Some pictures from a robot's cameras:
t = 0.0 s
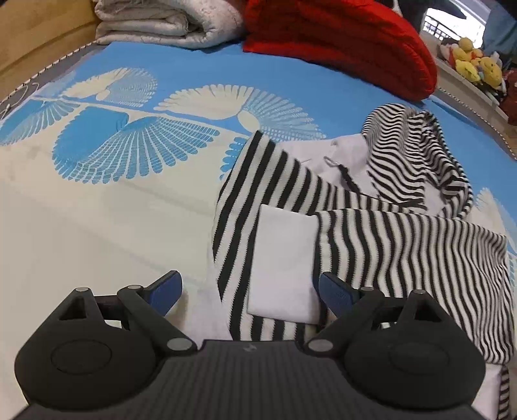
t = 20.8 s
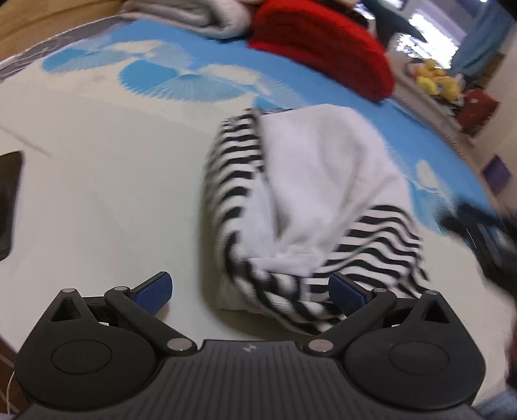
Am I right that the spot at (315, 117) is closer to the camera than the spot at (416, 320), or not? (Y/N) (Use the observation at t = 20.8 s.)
N.
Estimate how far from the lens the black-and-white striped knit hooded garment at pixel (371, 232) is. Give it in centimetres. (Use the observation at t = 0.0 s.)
21.5 centimeters.
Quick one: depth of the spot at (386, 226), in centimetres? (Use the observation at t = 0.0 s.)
21.8 centimeters.
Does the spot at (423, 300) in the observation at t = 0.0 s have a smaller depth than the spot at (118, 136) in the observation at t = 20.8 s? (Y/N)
Y.
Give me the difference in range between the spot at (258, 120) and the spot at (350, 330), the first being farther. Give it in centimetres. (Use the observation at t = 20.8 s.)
20.5 centimeters.
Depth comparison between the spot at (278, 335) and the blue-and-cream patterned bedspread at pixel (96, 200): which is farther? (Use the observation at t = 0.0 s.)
The blue-and-cream patterned bedspread at pixel (96, 200).
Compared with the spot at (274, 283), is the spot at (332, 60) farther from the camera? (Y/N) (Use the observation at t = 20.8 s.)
Y.
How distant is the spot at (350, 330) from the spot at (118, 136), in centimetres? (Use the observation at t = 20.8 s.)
34.4 centimeters.
